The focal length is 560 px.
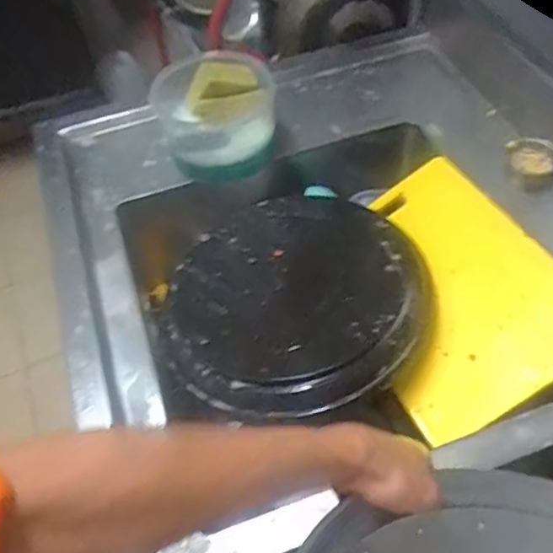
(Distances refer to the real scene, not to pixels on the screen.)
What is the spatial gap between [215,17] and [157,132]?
0.282m

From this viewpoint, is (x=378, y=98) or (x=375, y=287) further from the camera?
(x=378, y=98)

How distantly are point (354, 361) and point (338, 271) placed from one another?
12.9 centimetres

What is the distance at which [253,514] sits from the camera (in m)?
0.567

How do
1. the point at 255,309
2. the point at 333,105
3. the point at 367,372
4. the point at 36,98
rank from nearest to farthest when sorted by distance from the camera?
the point at 367,372 < the point at 255,309 < the point at 333,105 < the point at 36,98

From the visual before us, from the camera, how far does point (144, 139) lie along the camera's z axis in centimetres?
90.8

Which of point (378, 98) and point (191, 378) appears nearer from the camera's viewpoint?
point (191, 378)

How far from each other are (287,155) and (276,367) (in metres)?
0.387

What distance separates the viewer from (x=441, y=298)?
0.694 metres

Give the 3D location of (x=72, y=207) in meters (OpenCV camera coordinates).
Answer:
(-0.290, -0.097, 0.802)

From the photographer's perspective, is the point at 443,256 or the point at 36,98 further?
the point at 36,98

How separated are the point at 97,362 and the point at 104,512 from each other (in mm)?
399

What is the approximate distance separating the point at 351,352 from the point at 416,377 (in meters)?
0.116

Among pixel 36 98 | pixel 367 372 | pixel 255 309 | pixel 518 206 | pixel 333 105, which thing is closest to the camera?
pixel 367 372

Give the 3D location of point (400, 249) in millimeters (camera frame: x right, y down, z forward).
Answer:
(153, -34, 688)

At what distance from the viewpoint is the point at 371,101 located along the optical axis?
0.946 meters

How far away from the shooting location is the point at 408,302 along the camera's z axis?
0.635 m

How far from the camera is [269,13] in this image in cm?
112.3

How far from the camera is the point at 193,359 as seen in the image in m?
0.647

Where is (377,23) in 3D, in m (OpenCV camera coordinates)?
(0.183, -0.460, 1.020)

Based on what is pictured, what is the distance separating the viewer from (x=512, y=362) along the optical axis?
0.634 m

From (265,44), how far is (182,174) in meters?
0.454

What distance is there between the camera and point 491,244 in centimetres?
69.9
